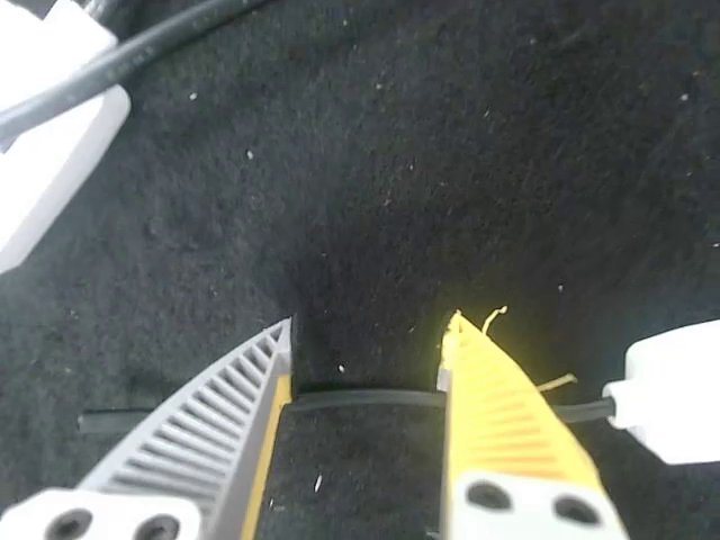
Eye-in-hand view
pixel (171, 127) depth (from camera) (cm): 12
distance from camera to pixel (415, 77) (cm): 12
range pixel (342, 174) to the socket located at (675, 388) (cm): 10
the socket located at (675, 388) distance to camera (cm): 12
depth to pixel (342, 174) (cm): 12
distance pixel (447, 285) to pixel (453, 145) (cm): 3
pixel (458, 194) depth estimate (cm): 13
pixel (453, 145) z-depth (cm): 12
